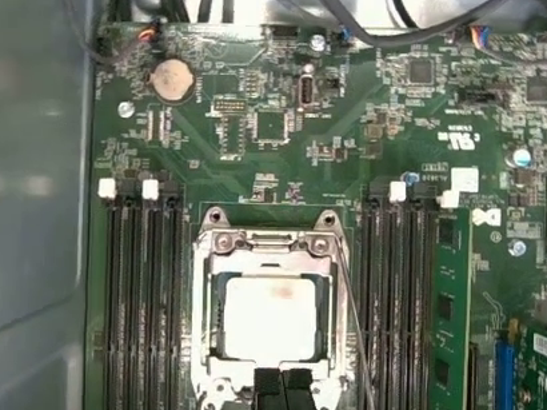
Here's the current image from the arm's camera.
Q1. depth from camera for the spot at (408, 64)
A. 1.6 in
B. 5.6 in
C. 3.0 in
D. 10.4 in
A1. D

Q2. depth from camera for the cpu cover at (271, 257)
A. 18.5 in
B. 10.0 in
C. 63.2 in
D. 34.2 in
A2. B

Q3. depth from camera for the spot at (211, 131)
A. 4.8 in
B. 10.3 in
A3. B

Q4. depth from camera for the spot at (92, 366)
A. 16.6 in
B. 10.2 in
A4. B

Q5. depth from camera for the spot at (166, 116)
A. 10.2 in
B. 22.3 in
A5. A

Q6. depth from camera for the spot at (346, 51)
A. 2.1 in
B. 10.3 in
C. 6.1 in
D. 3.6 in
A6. B

